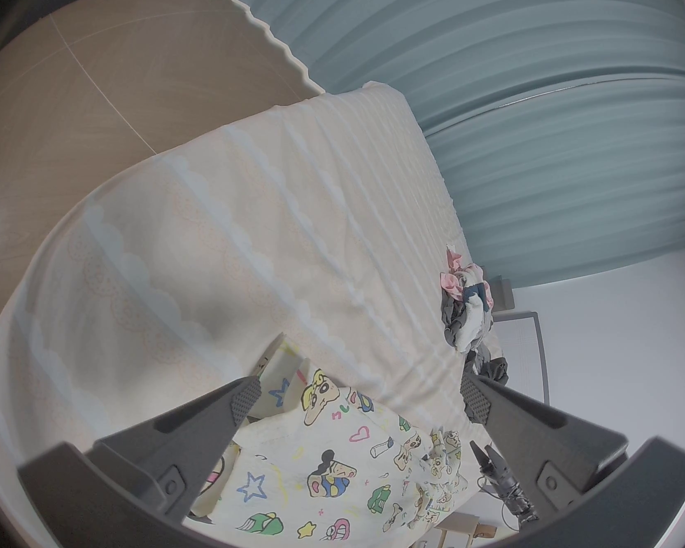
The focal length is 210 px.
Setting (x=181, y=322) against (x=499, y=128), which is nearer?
(x=181, y=322)

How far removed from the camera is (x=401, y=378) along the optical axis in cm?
31.2

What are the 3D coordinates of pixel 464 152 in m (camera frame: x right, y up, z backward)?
(0.725, 0.740, -1.059)

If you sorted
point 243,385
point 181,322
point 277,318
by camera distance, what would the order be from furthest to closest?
point 277,318 > point 181,322 > point 243,385

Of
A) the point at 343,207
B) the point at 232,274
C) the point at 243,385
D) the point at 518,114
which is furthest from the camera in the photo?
the point at 518,114

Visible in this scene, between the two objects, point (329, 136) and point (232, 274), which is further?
point (329, 136)

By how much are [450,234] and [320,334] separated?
81.4 cm

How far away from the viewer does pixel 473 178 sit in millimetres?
1164

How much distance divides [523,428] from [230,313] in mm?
178

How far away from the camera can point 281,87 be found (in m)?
0.822

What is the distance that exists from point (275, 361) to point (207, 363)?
0.164ft

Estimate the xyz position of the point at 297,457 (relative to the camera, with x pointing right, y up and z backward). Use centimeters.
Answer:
(-3.5, -13.3, -12.4)

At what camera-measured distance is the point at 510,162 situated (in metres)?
0.976

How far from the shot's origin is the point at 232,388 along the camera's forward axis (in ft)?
0.240

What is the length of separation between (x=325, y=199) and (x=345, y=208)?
0.038 m

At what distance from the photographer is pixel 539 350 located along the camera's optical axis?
1246 mm

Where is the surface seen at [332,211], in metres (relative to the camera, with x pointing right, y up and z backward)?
(-0.013, 0.080, -0.268)

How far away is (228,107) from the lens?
0.607m

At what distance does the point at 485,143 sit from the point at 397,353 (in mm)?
1323

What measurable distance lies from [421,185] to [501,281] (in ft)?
5.885

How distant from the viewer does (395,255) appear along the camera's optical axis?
37.8 centimetres

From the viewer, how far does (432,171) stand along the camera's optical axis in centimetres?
85.1

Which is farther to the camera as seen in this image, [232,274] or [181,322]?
[232,274]
